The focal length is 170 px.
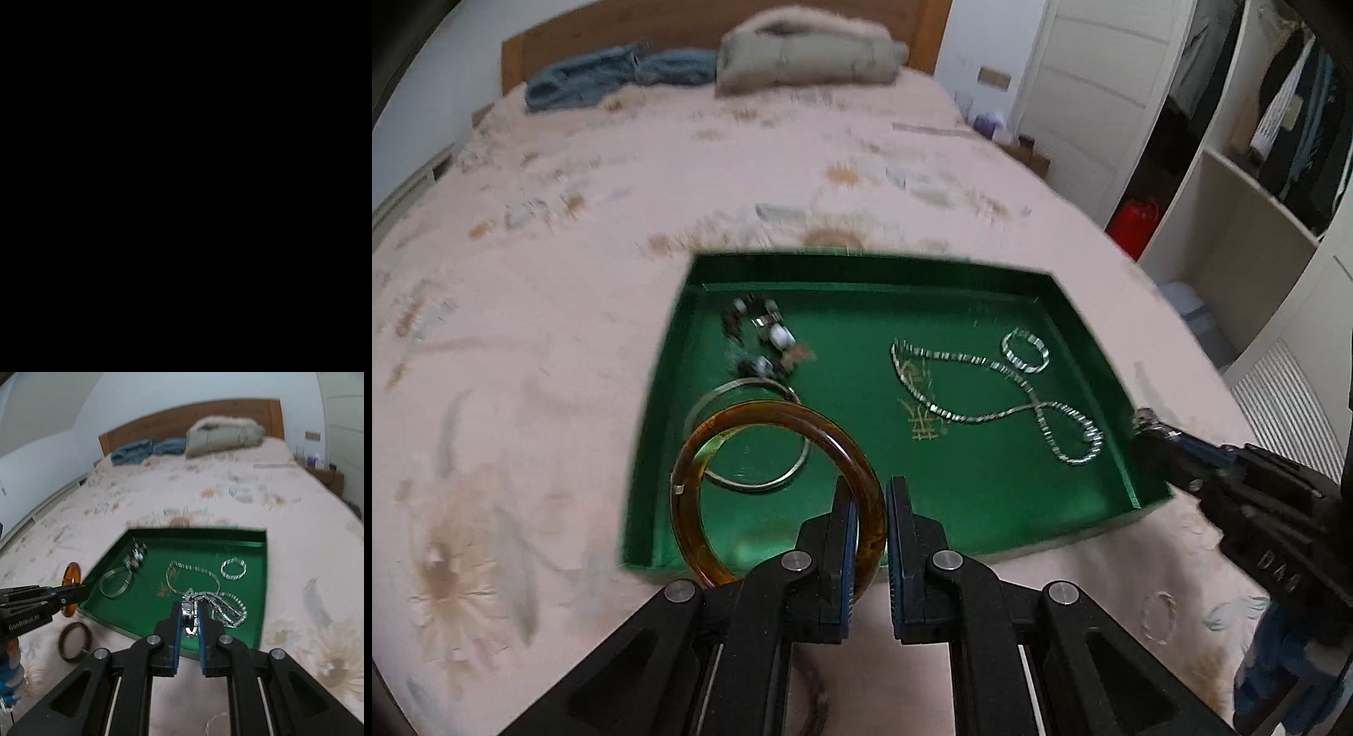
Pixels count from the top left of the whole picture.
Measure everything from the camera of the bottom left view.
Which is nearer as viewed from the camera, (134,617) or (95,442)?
(134,617)

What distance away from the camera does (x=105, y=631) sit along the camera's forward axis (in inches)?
8.66

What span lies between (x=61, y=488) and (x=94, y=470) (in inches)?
24.02

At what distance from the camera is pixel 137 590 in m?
0.273

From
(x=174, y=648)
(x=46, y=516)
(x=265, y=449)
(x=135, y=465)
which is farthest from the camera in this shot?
(x=135, y=465)

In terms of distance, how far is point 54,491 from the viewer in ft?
4.865

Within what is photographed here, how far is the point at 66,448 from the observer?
4.832 feet

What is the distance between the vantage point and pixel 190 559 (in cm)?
30.1

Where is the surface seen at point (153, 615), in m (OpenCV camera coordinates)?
(-0.041, 0.087, 0.231)

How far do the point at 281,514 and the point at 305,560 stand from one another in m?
0.165

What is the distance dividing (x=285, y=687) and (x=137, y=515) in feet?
1.686

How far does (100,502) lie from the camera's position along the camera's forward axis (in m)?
0.740

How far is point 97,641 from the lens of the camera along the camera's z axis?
20.7 centimetres

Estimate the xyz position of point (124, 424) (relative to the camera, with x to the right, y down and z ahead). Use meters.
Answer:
(-0.612, -1.355, 1.336)

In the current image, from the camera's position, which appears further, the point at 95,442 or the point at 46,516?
the point at 95,442

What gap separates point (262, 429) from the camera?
2.765 feet

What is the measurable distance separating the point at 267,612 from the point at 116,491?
88.5cm
